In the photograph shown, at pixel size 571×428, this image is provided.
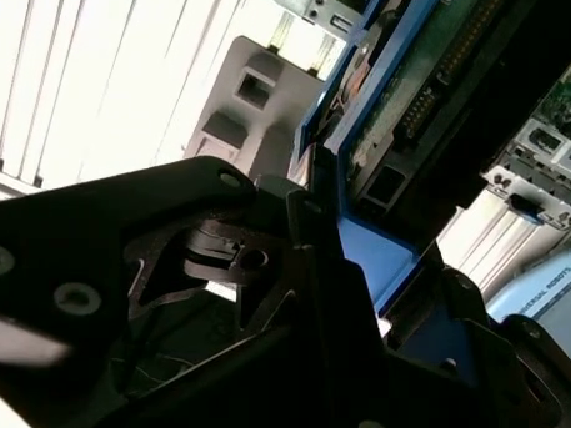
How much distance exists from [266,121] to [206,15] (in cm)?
10.3

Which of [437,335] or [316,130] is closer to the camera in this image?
[437,335]

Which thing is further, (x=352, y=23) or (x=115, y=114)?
(x=115, y=114)

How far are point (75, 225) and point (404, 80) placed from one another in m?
0.097

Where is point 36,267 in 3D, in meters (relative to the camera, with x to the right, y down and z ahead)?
(-0.035, 0.008, 0.072)

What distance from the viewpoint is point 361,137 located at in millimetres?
154

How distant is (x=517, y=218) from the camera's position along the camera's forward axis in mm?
497

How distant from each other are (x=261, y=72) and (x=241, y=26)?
5.6 centimetres

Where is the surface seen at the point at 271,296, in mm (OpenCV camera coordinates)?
(-3, 17, 104)

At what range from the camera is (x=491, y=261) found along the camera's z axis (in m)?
0.524

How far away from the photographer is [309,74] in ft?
1.460

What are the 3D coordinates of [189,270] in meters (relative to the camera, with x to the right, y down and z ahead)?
(-0.020, 0.012, 0.107)

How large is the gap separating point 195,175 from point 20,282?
0.144 feet

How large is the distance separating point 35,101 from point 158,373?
1432 millimetres

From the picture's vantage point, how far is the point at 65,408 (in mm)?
67

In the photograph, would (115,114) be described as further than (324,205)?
Yes

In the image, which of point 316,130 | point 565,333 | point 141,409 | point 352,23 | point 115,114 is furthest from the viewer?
point 565,333

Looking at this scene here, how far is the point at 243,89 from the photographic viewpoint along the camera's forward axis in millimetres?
426

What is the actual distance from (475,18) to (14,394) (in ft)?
0.391

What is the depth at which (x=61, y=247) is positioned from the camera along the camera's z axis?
0.252 ft

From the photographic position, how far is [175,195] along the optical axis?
0.098 meters

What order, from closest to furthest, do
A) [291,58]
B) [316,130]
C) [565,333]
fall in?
[316,130], [291,58], [565,333]

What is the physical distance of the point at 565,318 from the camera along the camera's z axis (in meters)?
0.514
